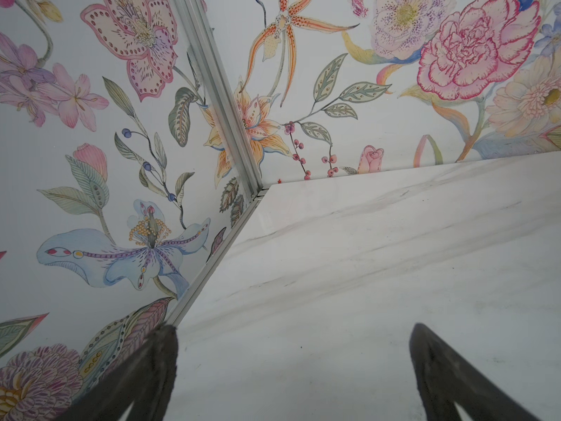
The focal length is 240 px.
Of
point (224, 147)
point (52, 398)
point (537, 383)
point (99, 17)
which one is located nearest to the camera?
point (537, 383)

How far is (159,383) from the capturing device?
88 millimetres

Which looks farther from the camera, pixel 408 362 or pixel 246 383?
pixel 246 383

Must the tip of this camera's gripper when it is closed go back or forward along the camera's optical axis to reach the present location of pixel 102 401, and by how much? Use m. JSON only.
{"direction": "back", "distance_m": 0.031}

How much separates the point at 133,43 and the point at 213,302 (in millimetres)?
356

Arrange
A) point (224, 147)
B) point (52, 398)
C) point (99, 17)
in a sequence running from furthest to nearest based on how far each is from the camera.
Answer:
point (224, 147), point (99, 17), point (52, 398)

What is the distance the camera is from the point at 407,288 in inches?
9.16

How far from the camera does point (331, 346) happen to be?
0.211m

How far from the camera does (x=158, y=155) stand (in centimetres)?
37.5

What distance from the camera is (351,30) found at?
385 mm

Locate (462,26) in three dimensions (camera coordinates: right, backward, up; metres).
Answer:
(0.278, -0.337, 0.263)

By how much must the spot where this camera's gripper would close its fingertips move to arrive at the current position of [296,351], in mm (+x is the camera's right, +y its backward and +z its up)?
(9, -122, -72)

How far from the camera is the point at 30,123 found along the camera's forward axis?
0.249 metres

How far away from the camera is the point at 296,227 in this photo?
1.226 feet

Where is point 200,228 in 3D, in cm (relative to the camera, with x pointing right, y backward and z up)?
(-14.5, -44.4, -3.1)

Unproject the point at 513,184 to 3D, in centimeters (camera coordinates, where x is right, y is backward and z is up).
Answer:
(32.2, -30.5, 3.4)

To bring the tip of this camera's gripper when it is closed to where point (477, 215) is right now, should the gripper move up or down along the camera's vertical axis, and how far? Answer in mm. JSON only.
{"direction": "up", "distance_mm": 43}

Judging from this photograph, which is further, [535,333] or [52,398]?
[52,398]

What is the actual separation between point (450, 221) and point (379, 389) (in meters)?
0.214

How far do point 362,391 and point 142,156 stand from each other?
0.371m

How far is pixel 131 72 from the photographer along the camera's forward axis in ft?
1.120

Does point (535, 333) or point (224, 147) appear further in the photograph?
point (224, 147)

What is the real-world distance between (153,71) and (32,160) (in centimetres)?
20.3

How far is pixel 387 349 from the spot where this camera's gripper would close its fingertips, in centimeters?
14.3

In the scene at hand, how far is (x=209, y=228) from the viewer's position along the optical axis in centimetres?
46.4

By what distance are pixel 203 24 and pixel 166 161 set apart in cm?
25.8

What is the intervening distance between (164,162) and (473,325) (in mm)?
425
